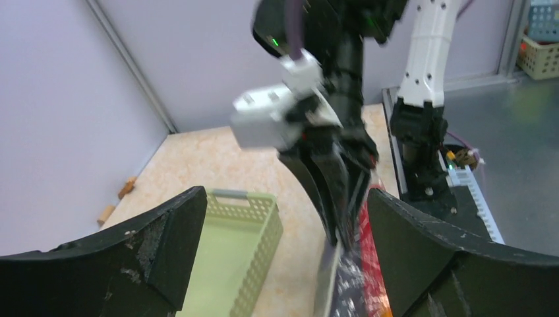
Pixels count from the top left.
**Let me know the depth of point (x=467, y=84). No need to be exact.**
Its depth is about 728 mm.

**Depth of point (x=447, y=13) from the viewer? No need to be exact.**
It's about 419 mm away.

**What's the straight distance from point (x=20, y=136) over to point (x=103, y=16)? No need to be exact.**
It's about 401 mm.

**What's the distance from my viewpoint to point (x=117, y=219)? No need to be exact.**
Maybe 714 mm.

